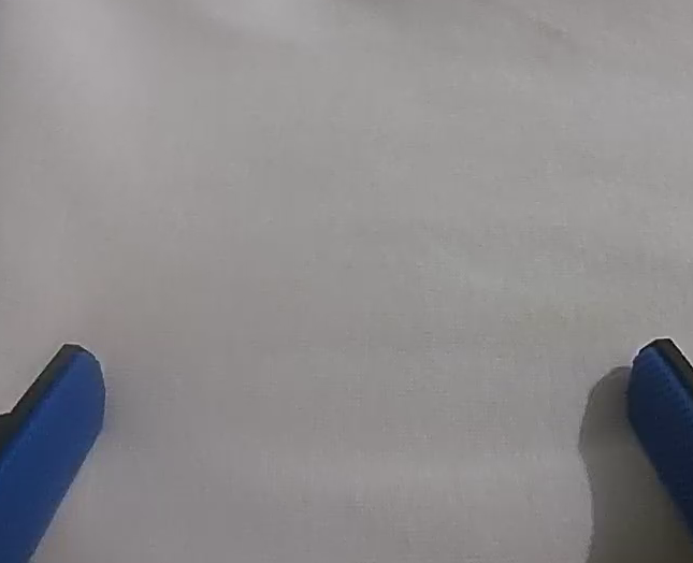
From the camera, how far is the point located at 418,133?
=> Around 15.2 centimetres.
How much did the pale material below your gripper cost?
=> I can't tell its price from what I see.
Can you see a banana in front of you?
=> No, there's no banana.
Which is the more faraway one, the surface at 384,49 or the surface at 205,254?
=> That's the surface at 384,49.
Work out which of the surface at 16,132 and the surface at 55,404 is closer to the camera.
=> The surface at 55,404 is nearer the lens.
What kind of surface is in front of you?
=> It's a plain, pale grey or off-white surface that looks like fabric.
